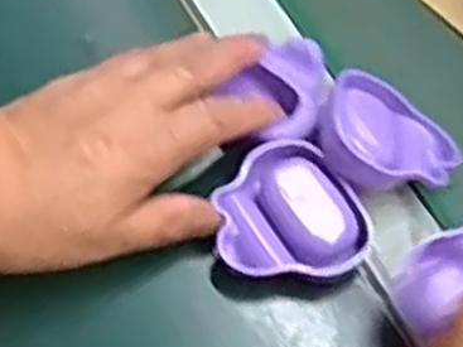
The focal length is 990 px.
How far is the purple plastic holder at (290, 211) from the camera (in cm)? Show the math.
Opposite edges: (215, 234), (370, 234)
Real span ≈ 6.5 cm
Span in pixels = 370 − 215 = 155 px
Depth = focal length × real span / span in pixels = 990 × 6.5 / 155 = 41.5 cm
